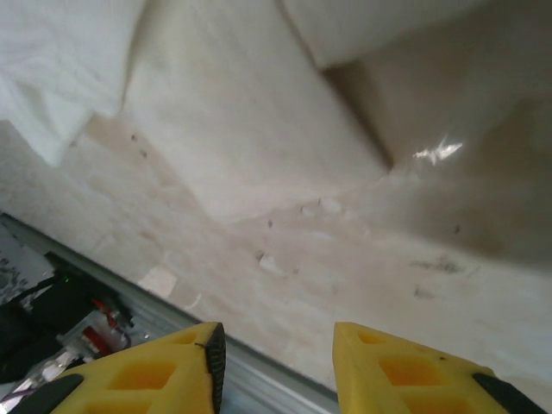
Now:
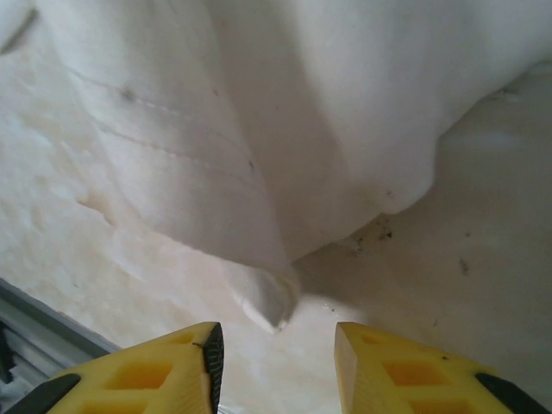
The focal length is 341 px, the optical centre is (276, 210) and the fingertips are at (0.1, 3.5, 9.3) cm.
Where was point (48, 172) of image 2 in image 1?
[116, 216]
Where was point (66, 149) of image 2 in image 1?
[124, 206]
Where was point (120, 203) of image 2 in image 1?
[162, 238]
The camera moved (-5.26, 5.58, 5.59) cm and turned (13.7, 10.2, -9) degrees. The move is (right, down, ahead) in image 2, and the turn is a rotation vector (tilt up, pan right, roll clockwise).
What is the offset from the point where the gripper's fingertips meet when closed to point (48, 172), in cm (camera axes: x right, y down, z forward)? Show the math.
Match in image 1: (116, 216)
Lens distortion: small
With the camera's turn undone = (116, 216) rotated by (-13.7, -10.2, 9) degrees = (23, 270)
Parallax in y = 270 - 172 = 98 px
Pixels from centre = 270 - 210 = 60 px
Depth = (focal length * move down - pixels from centre * move ahead) / parallax = (341 * 5.58 - 60 * 5.59) / 98 = (1902.78 - 335.4) / 98 = 1567.38 / 98 = 16.0 cm
Right of the camera: about -10.9 cm
Down from the camera: about -1.8 cm
Offset = (right, down, depth) - fingertips = (-10.9, -1.8, 16.0) - (0.1, 3.5, 9.3) = (-11.0, -5.3, 6.7) cm
Between the fingers? no
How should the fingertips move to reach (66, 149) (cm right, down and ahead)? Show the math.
Match in image 1: (124, 206)
Lens distortion: small
With the camera's turn undone = (124, 206) rotated by (-13.7, -10.2, 9) degrees = (36, 260)
Parallax in y = 260 - 149 = 111 px
Pixels from centre = 260 - 210 = 50 px
Depth = (focal length * move down - pixels from centre * move ahead) / parallax = (341 * 5.58 - 50 * 5.59) / 111 = (1902.78 - 279.5) / 111 = 1623.28 / 111 = 14.6 cm
Right of the camera = (x - centre x) * depth / focal length = (66 - 276) * 14.6 / 341 = -9.0 cm
Down from the camera = (y - centre y) * depth / focal length = (149 - 210) * 14.6 / 341 = -2.6 cm
Offset = (right, down, depth) - fingertips = (-9.0, -2.6, 14.6) - (0.1, 3.5, 9.3) = (-9.1, -6.1, 5.3) cm
Between the fingers? no
